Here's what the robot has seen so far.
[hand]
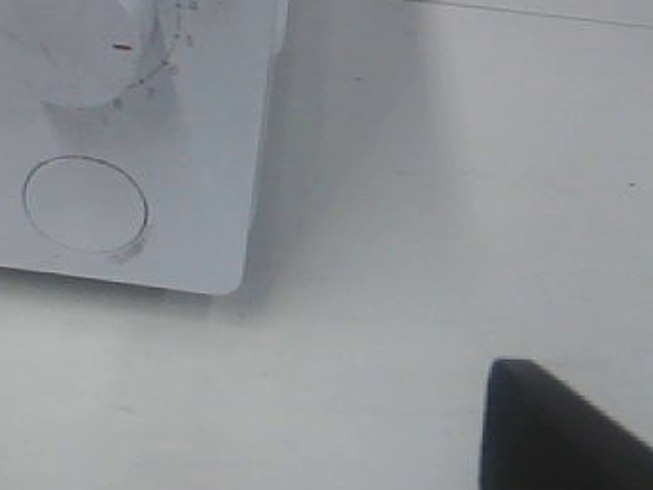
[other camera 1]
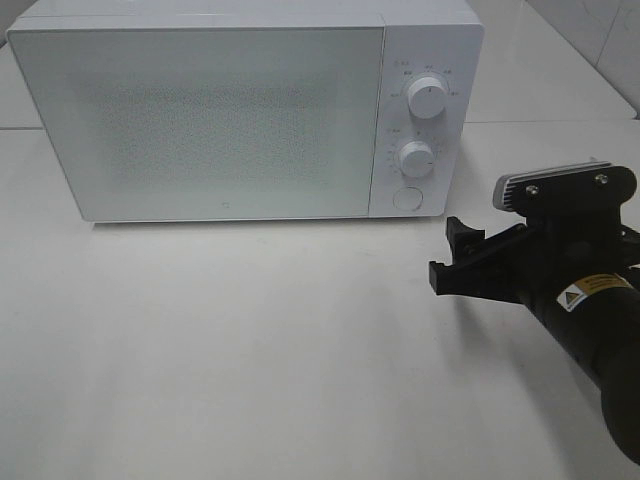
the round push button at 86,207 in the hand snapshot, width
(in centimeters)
Close to 3.5 centimetres.
